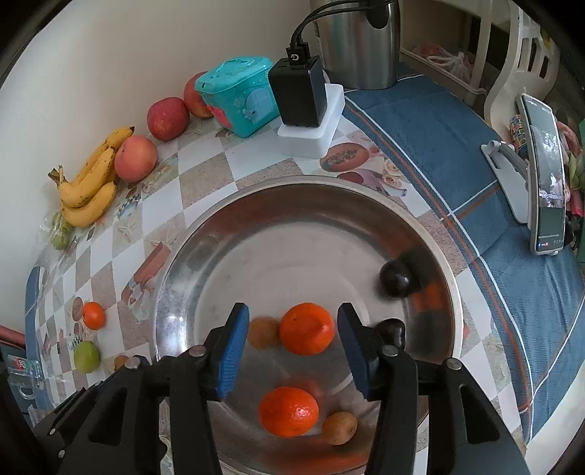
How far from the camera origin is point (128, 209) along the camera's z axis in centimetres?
25.8

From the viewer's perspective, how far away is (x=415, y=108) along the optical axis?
0.222 meters

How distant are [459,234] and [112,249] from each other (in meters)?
0.407

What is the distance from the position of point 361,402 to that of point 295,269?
12.0 centimetres

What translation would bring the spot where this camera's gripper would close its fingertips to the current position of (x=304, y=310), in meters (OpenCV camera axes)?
(0.007, 0.001, 0.012)

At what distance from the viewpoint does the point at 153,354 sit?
0.145m

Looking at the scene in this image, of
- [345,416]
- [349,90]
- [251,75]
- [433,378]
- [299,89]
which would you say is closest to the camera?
[433,378]

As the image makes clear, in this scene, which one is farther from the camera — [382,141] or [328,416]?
[382,141]

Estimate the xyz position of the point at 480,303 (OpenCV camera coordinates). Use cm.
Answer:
(15.8, 4.3, 13.5)

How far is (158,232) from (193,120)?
21.6cm

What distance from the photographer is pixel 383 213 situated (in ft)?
0.502

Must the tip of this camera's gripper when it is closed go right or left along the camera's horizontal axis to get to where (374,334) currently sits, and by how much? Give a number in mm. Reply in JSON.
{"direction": "right", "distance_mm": 34}

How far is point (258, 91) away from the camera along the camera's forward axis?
0.204 metres

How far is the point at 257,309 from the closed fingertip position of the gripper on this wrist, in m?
0.056

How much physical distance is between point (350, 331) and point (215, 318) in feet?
0.417

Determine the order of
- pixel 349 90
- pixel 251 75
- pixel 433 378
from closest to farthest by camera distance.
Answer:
pixel 433 378, pixel 251 75, pixel 349 90

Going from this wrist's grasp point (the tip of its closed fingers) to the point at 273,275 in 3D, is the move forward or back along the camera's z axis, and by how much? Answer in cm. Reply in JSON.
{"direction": "forward", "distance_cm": 5.4}

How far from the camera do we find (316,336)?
0.430 ft

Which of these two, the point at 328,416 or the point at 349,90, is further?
the point at 349,90

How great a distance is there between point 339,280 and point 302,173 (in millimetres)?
113

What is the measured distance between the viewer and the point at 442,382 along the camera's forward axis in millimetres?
56

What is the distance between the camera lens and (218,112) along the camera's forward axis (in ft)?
0.723

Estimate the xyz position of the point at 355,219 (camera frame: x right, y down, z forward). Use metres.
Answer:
(0.050, -0.025, 0.171)

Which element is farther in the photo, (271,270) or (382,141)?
(382,141)

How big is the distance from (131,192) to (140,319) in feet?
0.649

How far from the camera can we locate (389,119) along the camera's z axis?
220 millimetres

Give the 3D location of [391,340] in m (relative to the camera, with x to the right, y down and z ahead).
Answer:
(0.065, 0.058, 0.129)
